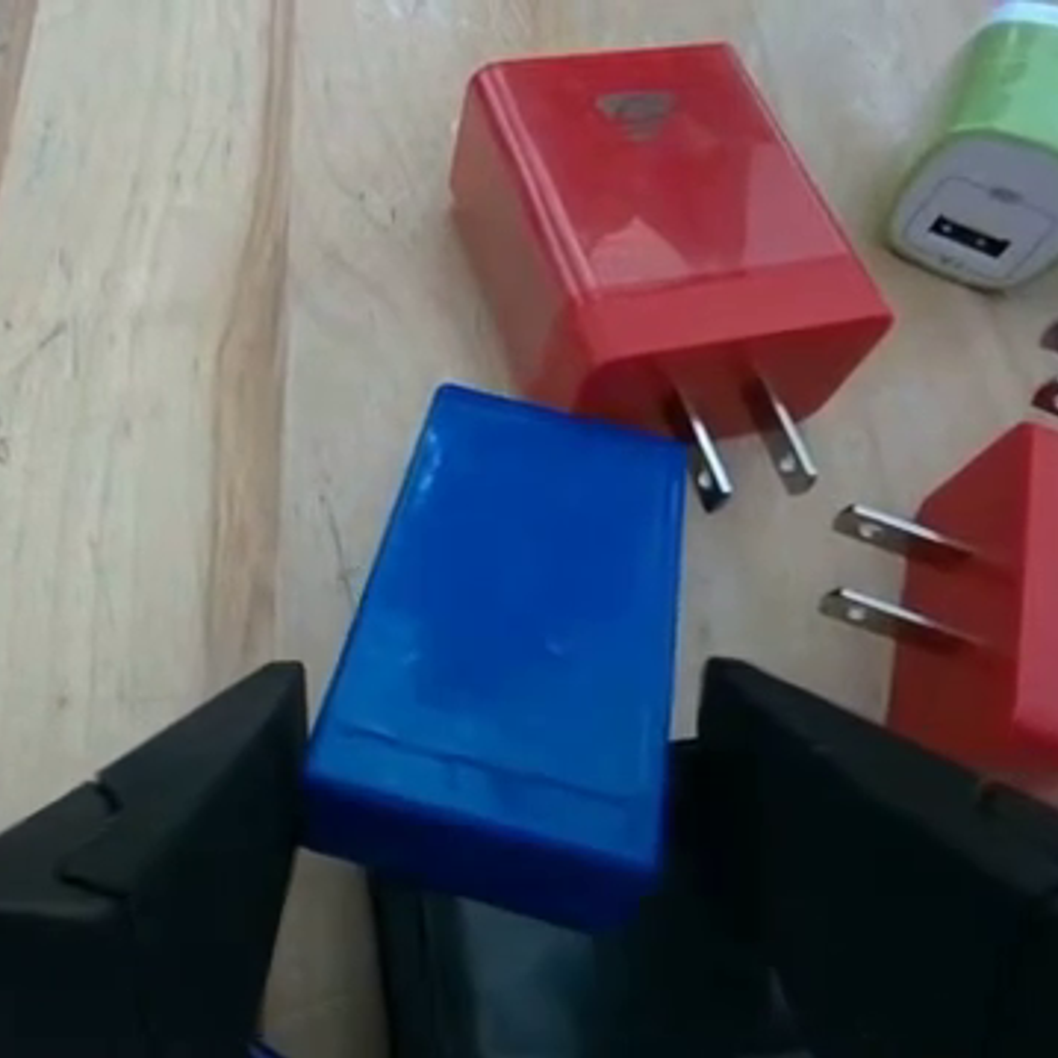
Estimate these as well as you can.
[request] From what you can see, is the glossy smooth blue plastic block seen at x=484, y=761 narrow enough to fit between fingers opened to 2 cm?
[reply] No.
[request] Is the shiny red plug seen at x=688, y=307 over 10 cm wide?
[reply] No.
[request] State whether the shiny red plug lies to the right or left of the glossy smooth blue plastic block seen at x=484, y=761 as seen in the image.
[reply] right
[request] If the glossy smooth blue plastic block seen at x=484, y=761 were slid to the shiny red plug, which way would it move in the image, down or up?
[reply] up
